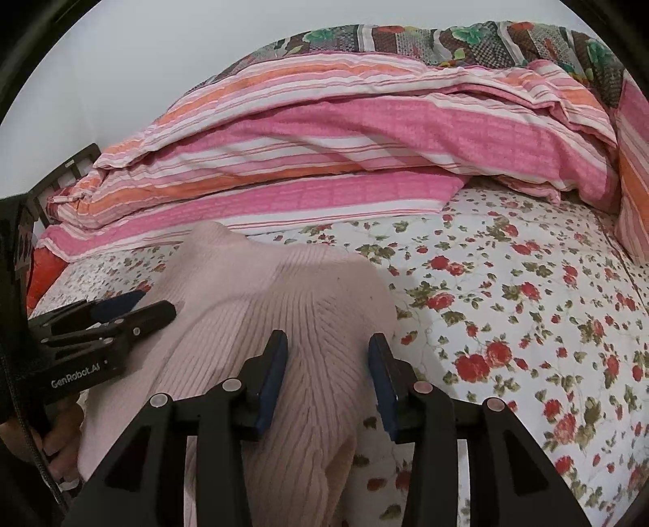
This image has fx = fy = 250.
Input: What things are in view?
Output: A bed, floral sheet, striped quilt, pink knitted cloth, black grippers, part of a hand, and a wall.
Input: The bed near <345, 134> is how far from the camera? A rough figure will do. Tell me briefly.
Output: The distance from the camera to the bed near <345, 134> is 26 centimetres.
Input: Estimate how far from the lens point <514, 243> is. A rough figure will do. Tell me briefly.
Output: Along the camera's viewing axis, point <514, 243> is 20 centimetres out.
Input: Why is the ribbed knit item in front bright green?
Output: It's not green; it's pale pink.
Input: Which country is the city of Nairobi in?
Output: Nairobi is in Kenya.
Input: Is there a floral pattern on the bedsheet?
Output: Yes, the bedsheet has a floral pattern.
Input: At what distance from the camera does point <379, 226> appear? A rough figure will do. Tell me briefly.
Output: The depth of point <379, 226> is 25 centimetres.
